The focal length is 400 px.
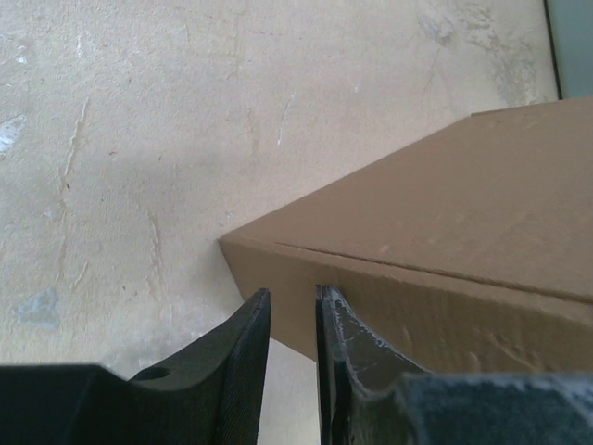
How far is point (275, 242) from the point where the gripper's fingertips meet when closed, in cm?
3.9

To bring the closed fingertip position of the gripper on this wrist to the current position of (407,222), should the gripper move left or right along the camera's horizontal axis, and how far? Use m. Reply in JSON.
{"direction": "right", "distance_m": 0.044}

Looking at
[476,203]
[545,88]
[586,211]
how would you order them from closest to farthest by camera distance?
[586,211], [476,203], [545,88]

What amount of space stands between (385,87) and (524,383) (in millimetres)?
288

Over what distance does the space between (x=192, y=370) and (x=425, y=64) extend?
31.4cm

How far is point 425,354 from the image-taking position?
127 millimetres

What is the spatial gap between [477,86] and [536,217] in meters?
0.279

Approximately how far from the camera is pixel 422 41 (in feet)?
1.032

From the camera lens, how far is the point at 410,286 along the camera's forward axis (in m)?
0.120

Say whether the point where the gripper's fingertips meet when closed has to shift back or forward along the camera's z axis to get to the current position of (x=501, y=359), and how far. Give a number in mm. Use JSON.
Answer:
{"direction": "back", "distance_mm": 44}

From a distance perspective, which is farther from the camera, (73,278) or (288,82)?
(288,82)

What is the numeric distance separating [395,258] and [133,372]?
0.145 m

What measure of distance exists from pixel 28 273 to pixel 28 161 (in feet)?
0.154

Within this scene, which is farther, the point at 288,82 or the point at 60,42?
the point at 288,82

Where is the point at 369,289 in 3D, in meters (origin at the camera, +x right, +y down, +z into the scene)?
(0.025, 0.023, 0.136)

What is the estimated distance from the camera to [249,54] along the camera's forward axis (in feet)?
0.753

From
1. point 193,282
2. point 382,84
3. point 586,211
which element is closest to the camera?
point 586,211

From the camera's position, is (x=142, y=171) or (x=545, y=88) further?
(x=545, y=88)

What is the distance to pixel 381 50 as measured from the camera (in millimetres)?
289

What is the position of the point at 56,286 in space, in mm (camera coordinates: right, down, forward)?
(-106, 28, 180)

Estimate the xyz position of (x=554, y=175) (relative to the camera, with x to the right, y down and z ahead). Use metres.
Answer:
(0.105, -0.019, 0.156)

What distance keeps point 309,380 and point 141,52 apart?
0.213m

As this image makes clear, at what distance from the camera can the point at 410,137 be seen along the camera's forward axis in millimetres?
308

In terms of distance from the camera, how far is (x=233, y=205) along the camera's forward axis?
226 millimetres

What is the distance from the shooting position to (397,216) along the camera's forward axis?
0.168m

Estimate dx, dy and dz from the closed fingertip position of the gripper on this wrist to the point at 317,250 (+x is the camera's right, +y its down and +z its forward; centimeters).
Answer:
(0.8, -1.4, 1.2)

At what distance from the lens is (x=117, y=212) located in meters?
0.193
